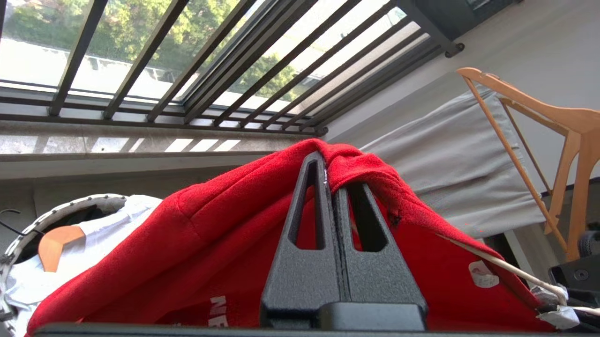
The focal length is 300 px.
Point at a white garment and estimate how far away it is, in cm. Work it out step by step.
Pixel: (444, 151)
Opposite edges: (416, 120), (483, 237)
Size in pixels = √((483 − 416)² + (237 − 120)²) = 135 px
True size ≈ 36.9 cm
Distance from the camera = focal length × true size / size in pixels = 300 × 36.9 / 135 = 82.0 cm
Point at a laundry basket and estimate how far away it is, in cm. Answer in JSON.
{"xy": [109, 201], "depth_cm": 84.6}
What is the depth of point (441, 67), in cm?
126.0
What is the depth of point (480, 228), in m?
0.78
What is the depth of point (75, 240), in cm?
75.4
